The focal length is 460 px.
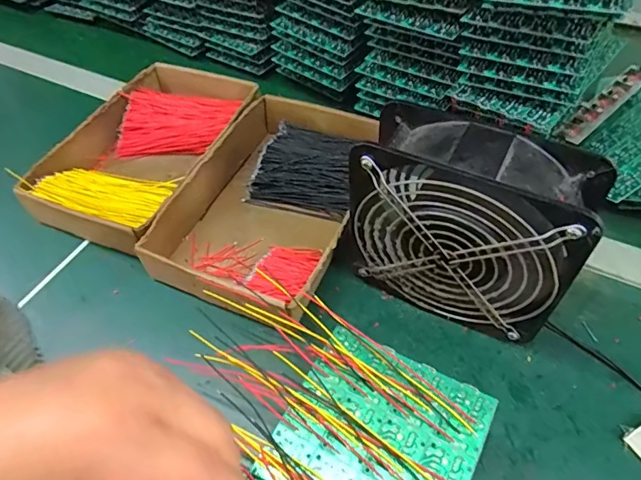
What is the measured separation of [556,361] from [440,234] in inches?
5.65

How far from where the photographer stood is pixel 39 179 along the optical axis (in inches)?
17.58

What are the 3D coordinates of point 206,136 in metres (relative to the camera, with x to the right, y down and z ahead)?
(-0.124, -0.113, 0.504)

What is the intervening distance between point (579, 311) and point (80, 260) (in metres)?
0.441

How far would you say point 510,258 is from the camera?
287 mm

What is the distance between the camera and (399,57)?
1.616ft

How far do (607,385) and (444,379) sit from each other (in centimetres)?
15.3

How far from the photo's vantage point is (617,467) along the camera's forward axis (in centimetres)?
30.3

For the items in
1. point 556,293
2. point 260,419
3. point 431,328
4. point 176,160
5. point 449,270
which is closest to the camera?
point 260,419

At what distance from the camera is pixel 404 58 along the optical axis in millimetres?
491

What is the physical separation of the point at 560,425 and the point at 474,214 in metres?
0.167

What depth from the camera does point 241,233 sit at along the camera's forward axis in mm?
441

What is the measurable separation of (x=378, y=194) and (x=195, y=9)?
1.532 ft

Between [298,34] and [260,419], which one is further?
[298,34]

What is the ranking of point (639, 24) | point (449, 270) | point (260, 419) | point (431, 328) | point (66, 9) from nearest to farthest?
1. point (260, 419)
2. point (449, 270)
3. point (431, 328)
4. point (639, 24)
5. point (66, 9)

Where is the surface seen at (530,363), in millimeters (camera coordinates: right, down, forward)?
(158, 93, 348)

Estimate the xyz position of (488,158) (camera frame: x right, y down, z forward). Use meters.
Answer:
(0.099, -0.048, 0.272)

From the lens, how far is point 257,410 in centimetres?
26.7

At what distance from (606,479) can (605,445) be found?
2.1 centimetres

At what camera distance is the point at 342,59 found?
529 millimetres

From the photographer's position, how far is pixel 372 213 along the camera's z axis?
32.4 cm

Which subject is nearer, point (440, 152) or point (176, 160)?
point (440, 152)

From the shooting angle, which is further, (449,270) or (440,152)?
(449,270)
